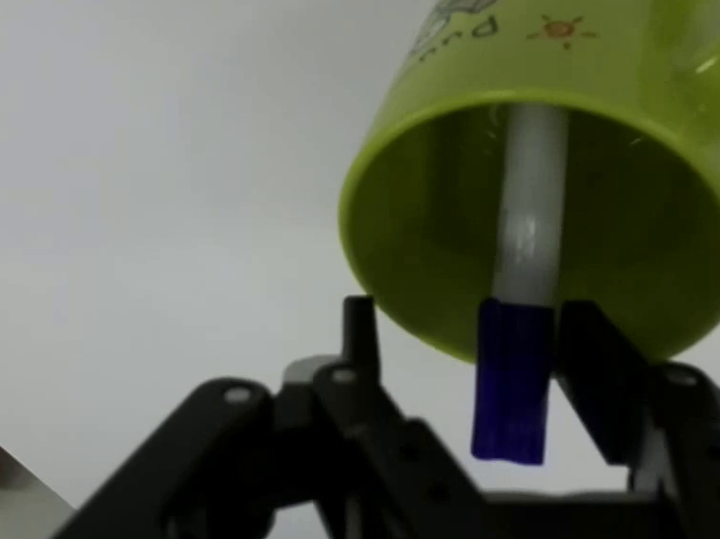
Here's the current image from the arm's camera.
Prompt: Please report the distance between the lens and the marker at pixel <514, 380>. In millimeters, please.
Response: The marker at pixel <514, 380> sits 159 millimeters from the camera.

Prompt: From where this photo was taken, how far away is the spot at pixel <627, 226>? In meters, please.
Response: The distance from the camera to the spot at pixel <627, 226> is 0.190 meters.

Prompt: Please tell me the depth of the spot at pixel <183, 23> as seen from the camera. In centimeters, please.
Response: In this image, the depth of the spot at pixel <183, 23> is roughly 25.1 centimeters.

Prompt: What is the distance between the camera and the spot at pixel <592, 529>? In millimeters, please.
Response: Along the camera's viewing axis, the spot at pixel <592, 529> is 92 millimeters out.

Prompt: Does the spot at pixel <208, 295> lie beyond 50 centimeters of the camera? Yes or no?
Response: No

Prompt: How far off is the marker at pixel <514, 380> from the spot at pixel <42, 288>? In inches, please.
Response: The direct distance between the spot at pixel <42, 288> and the marker at pixel <514, 380> works out to 13.8 inches.

